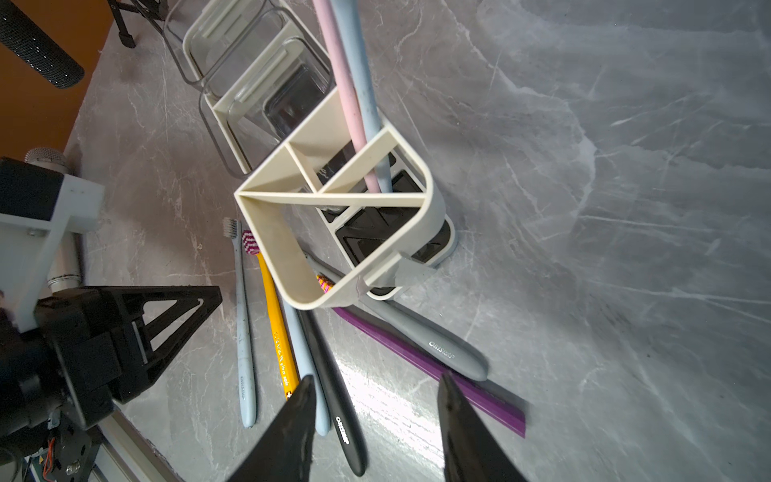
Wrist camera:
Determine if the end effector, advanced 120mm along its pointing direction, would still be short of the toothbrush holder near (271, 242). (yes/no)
No.

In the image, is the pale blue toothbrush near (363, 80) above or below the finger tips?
Above.

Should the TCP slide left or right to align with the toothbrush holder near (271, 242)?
Left.

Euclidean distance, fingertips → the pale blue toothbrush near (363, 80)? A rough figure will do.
0.10m.

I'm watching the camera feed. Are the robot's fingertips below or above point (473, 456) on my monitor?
Above.

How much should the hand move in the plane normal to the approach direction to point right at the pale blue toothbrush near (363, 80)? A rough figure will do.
Left 0.01m; up 0.09m.

